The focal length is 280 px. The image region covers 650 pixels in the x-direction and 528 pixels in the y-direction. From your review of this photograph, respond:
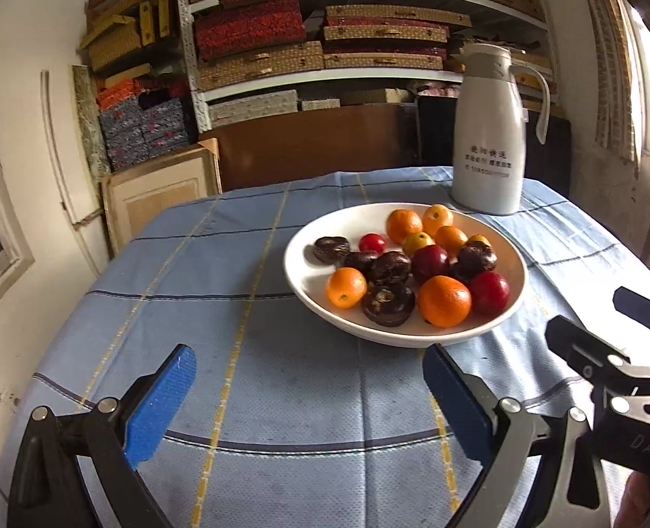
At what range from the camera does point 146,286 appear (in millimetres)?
321

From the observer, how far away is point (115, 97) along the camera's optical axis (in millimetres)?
924

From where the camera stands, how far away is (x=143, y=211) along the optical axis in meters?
1.084

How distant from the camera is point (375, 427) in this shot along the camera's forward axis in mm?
161

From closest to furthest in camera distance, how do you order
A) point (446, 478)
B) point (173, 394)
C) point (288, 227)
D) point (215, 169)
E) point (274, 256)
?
point (173, 394)
point (446, 478)
point (274, 256)
point (288, 227)
point (215, 169)

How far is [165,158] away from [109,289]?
0.964 metres

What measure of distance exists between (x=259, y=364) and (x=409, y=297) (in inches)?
5.38

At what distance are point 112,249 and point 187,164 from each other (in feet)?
2.175

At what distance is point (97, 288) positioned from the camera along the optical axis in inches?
12.70

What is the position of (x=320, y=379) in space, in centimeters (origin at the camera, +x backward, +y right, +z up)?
(-19.9, -0.3, -8.8)

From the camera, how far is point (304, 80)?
3.184 feet

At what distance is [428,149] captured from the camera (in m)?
1.043

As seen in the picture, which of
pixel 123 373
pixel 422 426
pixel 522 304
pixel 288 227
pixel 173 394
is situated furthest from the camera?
pixel 288 227

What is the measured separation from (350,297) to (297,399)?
0.304ft

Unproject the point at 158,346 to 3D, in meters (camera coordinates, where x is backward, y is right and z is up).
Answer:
(-0.234, -0.166, -0.082)

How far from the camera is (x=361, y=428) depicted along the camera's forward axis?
0.162 m

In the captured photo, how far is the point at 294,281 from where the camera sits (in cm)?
24.4

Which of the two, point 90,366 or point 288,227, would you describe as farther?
point 288,227

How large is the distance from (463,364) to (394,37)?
1222 mm

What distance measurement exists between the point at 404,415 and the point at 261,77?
3.972 ft

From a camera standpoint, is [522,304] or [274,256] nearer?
[522,304]

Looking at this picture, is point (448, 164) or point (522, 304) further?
point (448, 164)

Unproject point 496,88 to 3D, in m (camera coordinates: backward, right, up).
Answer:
(-0.315, 0.277, 0.278)
